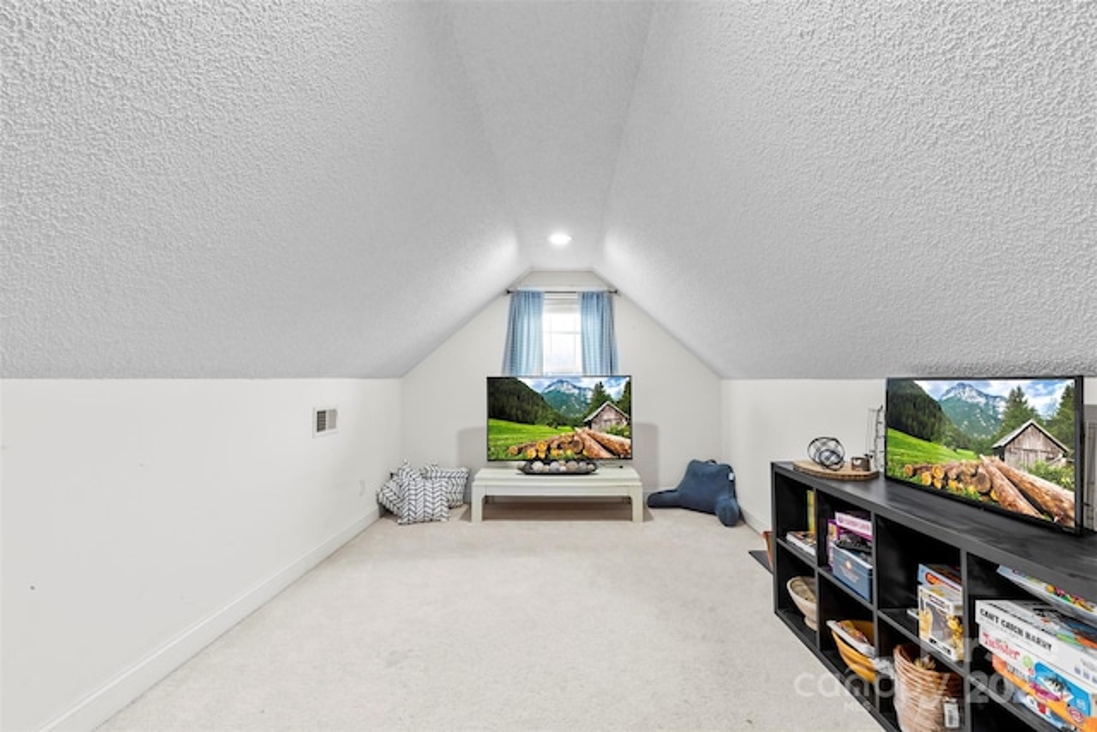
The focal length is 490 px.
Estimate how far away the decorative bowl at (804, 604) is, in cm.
213.5
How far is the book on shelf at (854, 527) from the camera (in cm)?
186.5
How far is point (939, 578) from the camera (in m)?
1.507
